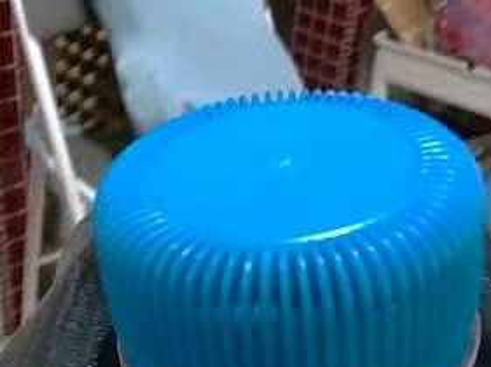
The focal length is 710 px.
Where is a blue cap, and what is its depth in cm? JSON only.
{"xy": [290, 243], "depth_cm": 5.6}
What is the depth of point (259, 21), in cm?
105.6
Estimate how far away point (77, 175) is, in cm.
99.6
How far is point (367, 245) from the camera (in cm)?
5.6
